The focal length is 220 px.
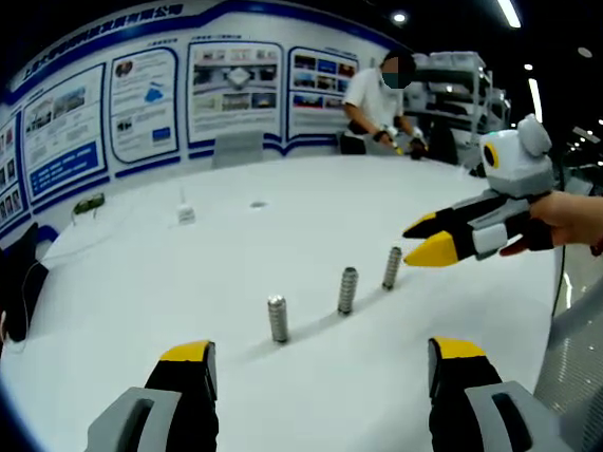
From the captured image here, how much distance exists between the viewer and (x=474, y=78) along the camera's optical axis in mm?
1307

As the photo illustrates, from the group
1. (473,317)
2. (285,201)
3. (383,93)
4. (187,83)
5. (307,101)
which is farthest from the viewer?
(307,101)

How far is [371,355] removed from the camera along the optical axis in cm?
17.6

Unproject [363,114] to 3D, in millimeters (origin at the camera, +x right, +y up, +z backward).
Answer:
(413, 772, -1363)

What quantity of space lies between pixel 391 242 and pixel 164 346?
366 mm

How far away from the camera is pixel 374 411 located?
124 mm

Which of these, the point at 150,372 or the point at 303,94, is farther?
the point at 303,94

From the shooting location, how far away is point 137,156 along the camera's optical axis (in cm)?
157.6

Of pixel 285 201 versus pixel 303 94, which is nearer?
pixel 285 201

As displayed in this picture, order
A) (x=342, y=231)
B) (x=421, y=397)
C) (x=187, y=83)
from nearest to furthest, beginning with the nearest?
(x=421, y=397)
(x=342, y=231)
(x=187, y=83)

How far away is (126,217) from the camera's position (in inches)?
19.58

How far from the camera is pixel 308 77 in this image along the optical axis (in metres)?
2.051

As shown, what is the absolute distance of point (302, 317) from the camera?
22.5 centimetres

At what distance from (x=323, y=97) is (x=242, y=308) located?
2.552 meters

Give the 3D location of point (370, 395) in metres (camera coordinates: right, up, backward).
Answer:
(0.054, -0.139, -0.138)

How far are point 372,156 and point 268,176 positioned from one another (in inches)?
32.20

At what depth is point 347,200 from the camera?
22.04 inches

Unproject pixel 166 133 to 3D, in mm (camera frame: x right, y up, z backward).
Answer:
(-1235, 845, -1640)

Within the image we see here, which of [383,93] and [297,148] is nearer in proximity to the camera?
[383,93]

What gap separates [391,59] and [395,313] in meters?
1.575

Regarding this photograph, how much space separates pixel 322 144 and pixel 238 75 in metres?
1.252

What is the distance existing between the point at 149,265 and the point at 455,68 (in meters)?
2.752

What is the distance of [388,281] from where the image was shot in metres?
0.262
